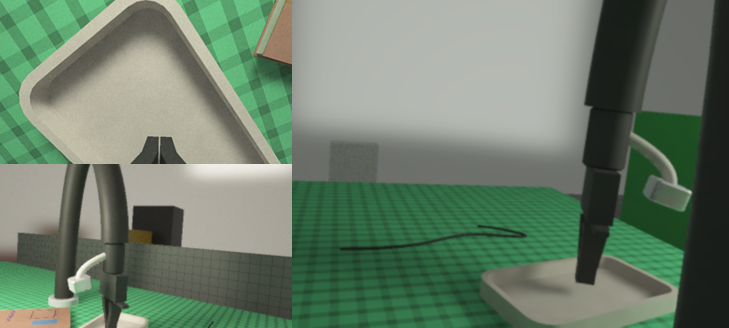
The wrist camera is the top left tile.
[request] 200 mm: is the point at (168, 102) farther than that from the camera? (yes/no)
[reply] no
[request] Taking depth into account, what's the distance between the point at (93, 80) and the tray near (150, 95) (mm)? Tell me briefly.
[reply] Estimated: 44 mm.
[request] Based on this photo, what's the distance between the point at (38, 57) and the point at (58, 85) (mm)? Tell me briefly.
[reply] Close to 26 mm.
